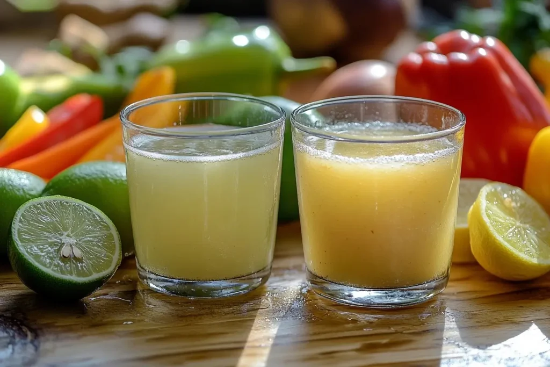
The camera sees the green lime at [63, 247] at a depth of 0.45 metres.
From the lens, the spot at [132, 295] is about 0.47 metres away.
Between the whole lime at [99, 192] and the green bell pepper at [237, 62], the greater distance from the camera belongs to the green bell pepper.
